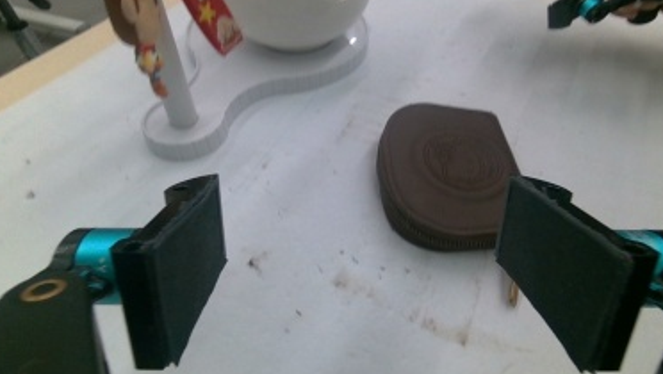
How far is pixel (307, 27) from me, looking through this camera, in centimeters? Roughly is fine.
30
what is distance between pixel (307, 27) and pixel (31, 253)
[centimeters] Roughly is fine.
24
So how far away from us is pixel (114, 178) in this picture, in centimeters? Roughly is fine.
25
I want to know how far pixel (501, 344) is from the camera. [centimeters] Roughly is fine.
20
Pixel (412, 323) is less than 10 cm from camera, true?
No
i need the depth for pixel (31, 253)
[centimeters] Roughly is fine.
22
